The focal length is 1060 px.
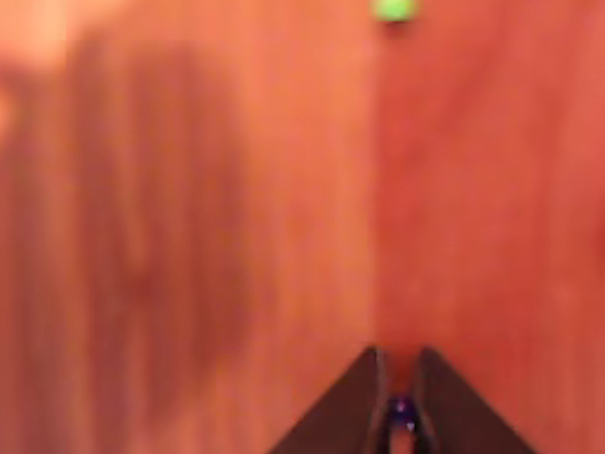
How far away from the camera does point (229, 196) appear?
13.0cm

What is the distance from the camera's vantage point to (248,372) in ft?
0.44

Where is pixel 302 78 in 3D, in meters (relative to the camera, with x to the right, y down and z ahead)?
(0.000, -0.018, 0.126)

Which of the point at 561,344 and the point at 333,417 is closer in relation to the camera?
the point at 333,417

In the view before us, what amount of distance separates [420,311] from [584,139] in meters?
0.03

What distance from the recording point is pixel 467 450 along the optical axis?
0.338ft

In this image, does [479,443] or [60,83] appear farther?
[60,83]

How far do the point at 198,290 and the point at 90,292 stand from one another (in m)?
0.01

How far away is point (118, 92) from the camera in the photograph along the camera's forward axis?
0.13 metres

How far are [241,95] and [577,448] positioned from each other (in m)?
0.06

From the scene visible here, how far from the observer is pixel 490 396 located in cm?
13.5

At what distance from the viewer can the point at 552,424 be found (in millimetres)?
135

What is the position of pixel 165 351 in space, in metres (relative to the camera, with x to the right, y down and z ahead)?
(-0.017, 0.015, 0.135)

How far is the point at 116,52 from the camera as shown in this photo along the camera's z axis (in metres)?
0.13

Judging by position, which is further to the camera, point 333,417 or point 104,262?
point 104,262

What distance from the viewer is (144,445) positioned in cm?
13.8

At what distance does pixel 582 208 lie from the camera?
0.421ft

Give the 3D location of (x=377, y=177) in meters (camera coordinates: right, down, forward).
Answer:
(0.009, -0.006, 0.129)

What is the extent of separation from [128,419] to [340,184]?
0.132 feet

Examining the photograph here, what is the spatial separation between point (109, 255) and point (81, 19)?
0.03 metres

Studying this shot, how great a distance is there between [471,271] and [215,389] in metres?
0.04
